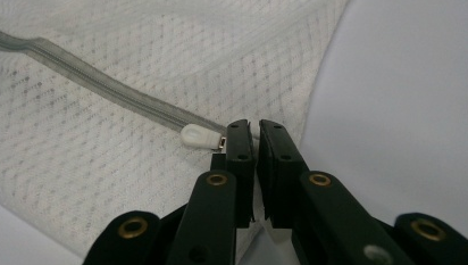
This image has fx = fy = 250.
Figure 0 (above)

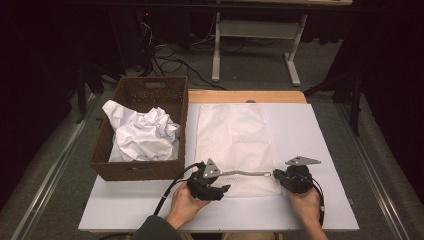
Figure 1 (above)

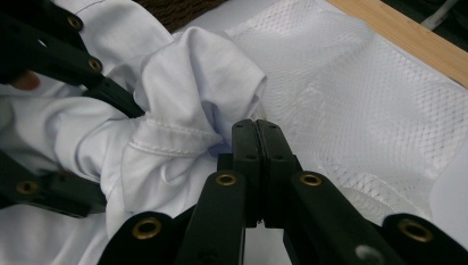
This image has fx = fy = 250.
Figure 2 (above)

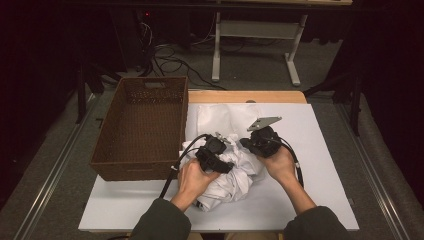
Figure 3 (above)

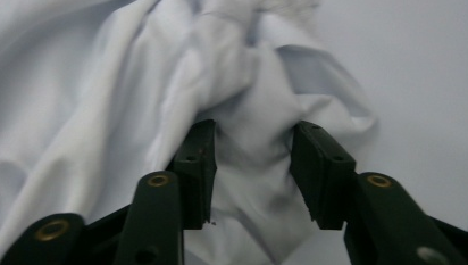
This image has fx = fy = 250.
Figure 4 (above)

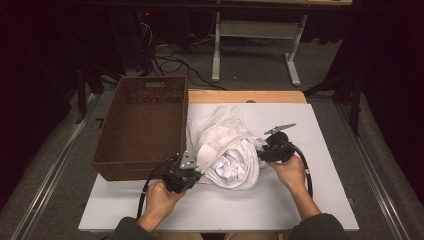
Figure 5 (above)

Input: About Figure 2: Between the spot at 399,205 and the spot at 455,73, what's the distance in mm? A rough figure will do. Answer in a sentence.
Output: They're about 215 millimetres apart.
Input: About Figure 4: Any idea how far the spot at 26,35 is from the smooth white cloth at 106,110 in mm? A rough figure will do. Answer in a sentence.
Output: The distance is about 77 millimetres.
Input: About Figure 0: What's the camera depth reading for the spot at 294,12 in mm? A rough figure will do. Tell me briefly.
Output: About 155 millimetres.
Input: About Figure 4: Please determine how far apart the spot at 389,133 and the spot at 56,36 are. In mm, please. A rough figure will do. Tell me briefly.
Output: roughly 208 millimetres
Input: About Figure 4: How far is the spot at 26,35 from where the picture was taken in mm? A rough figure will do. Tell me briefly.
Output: Close to 133 millimetres.
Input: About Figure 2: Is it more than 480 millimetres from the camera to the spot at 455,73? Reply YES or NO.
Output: NO
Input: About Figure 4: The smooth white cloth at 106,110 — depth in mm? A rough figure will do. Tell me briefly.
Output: Estimated at 106 millimetres.
